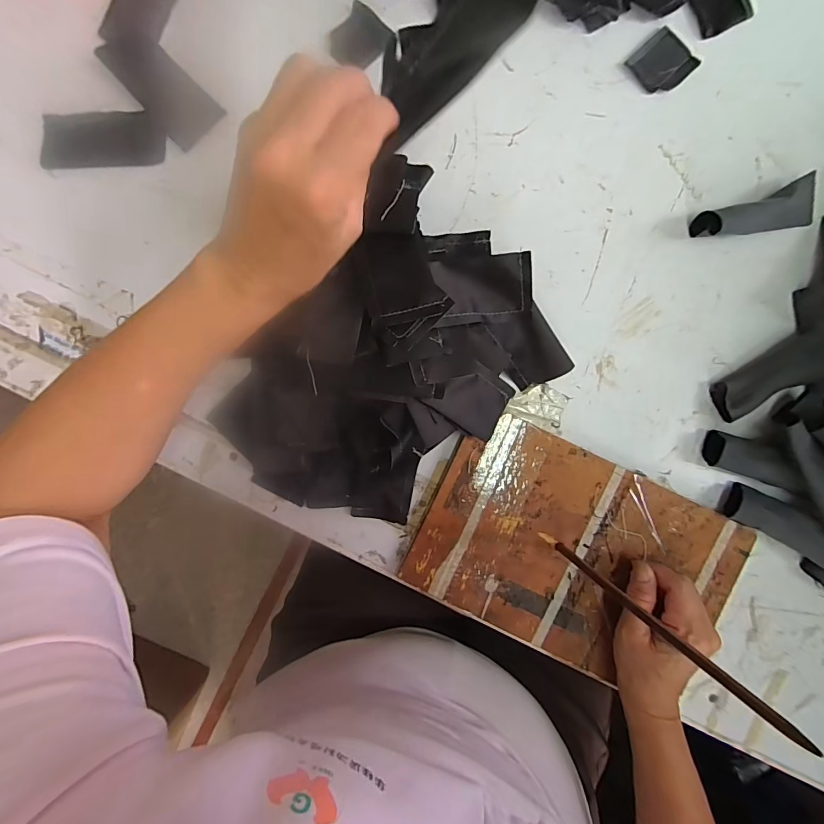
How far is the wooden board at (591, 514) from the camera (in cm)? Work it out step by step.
Opposite edges: (440, 475), (719, 615)
True size ≈ 27.9 cm
Size in pixels = sqrt((719 - 440)^2 + (615 - 475)^2) = 312 px
Focal length ≈ 400 px
Distance = focal length * true size / size in pixels = 400 * 27.9 / 312 = 35.8 cm
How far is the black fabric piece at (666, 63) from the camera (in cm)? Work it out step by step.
Opposite edges: (639, 85), (683, 43)
True size ≈ 5.6 cm
Size in pixels = sqrt((683 - 639)^2 + (85 - 43)^2) = 61 px
Distance = focal length * true size / size in pixels = 400 * 5.6 / 61 = 36.7 cm
